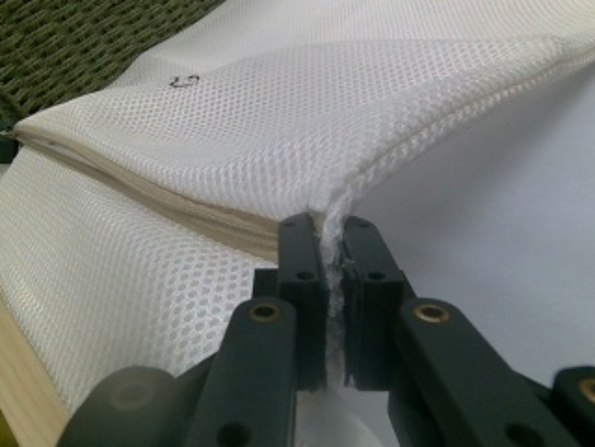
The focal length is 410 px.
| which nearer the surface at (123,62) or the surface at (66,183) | the surface at (66,183) |
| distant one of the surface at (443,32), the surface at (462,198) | the surface at (443,32) |
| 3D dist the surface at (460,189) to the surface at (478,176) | 13mm |
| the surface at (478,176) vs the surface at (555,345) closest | the surface at (555,345) |
